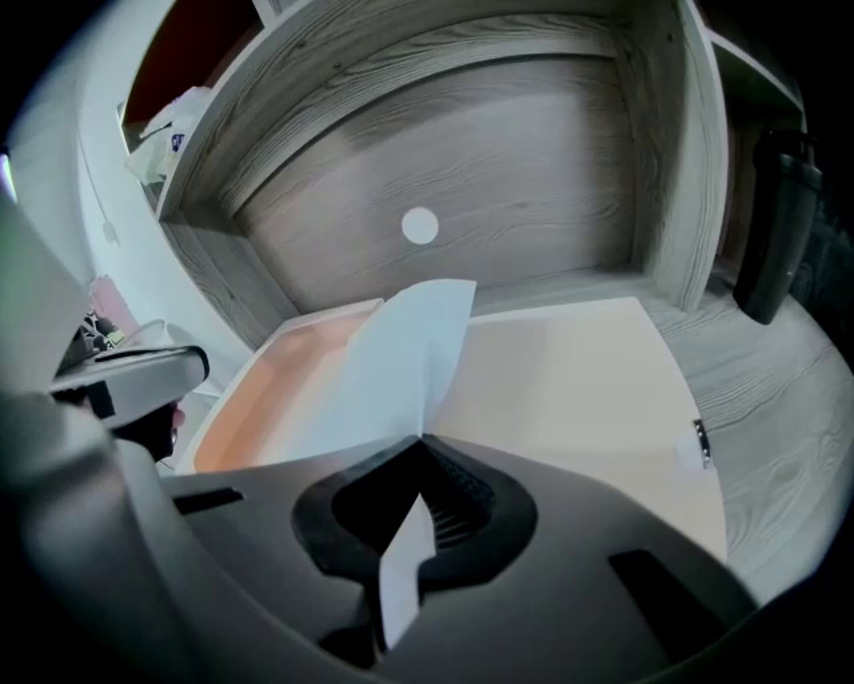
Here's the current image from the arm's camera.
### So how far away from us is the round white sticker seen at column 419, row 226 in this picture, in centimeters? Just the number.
25

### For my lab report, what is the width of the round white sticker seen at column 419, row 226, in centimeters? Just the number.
5

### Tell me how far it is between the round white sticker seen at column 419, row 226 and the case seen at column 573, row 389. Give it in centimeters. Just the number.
25

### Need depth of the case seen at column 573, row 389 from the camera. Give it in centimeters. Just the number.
14

